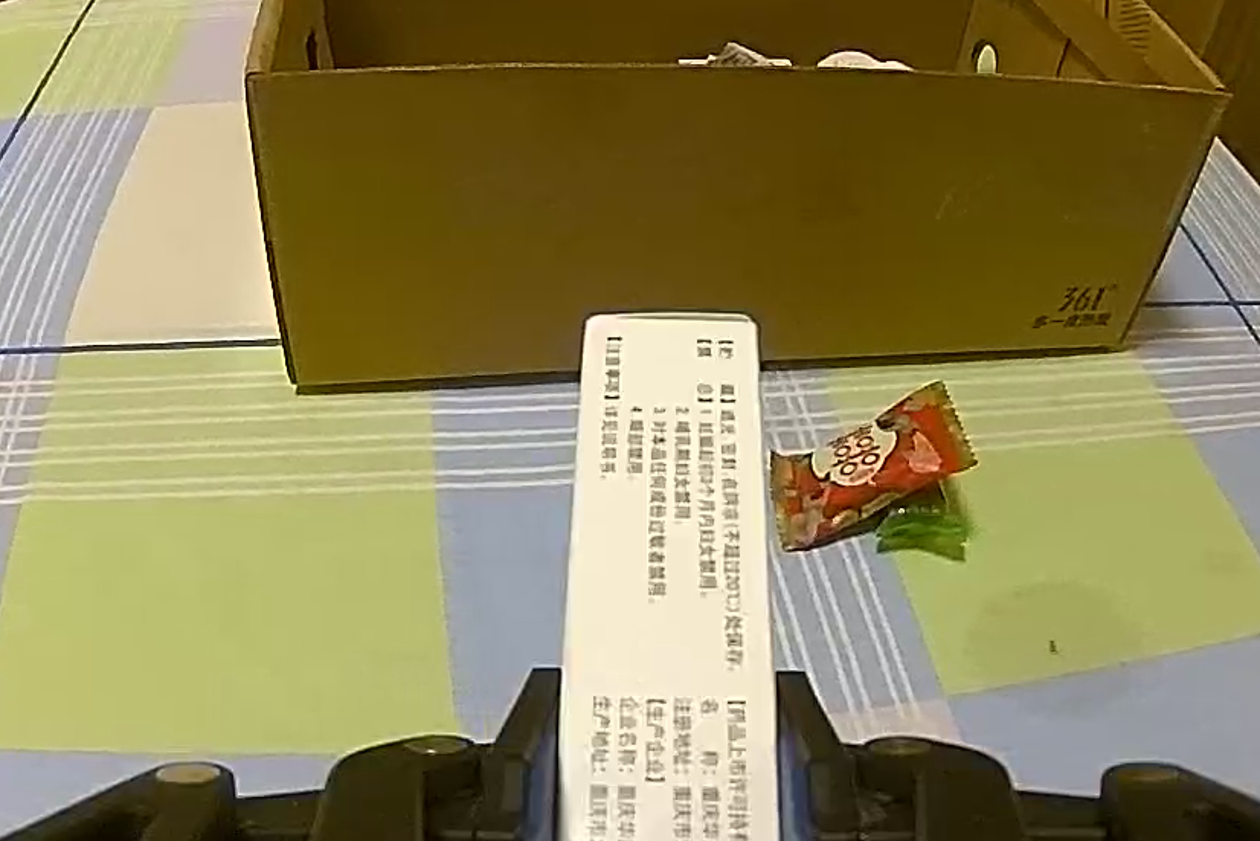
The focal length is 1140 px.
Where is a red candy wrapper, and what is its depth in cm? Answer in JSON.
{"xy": [868, 481], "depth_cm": 36.5}
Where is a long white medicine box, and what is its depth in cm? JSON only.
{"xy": [665, 580], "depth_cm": 14.2}
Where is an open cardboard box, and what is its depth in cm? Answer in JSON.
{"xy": [703, 246], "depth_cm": 37.9}
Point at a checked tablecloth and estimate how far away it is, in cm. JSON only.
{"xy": [92, 551], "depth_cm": 33.6}
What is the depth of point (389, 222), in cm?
34.9
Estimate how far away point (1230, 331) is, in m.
0.487
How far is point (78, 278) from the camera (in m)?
0.425
